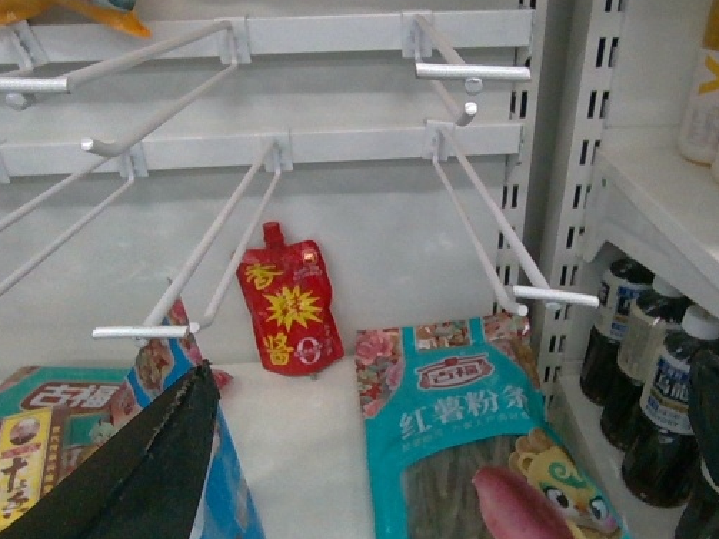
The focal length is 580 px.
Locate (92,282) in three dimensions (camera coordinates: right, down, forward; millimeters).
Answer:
(-280, 13, 620)

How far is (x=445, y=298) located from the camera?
657 mm

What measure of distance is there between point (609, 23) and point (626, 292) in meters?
0.266

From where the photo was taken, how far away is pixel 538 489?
455 mm

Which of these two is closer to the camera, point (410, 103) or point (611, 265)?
point (410, 103)

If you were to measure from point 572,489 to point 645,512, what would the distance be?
14.0 cm

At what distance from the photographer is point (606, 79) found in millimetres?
535

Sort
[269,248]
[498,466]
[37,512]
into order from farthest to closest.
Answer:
[269,248]
[498,466]
[37,512]

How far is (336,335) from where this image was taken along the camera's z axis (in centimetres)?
65.1

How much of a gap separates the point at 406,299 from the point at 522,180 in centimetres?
18.4

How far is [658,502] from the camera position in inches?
21.25

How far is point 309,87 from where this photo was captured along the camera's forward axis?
1.691 ft

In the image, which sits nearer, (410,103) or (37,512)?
(37,512)

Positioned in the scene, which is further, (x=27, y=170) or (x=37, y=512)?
(x=27, y=170)

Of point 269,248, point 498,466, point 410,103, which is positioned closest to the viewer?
point 498,466

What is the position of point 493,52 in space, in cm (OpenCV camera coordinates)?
(12.2, -19.8, 51.0)

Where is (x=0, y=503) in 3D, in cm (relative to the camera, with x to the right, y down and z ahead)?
(-27.0, 17.7, 45.1)

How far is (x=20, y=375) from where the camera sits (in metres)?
0.608

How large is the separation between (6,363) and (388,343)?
43.2 cm

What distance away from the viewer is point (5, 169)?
53.1 centimetres

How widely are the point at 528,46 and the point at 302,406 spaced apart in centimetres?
42.3

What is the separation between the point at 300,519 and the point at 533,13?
47.7 cm

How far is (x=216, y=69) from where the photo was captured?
50.4cm
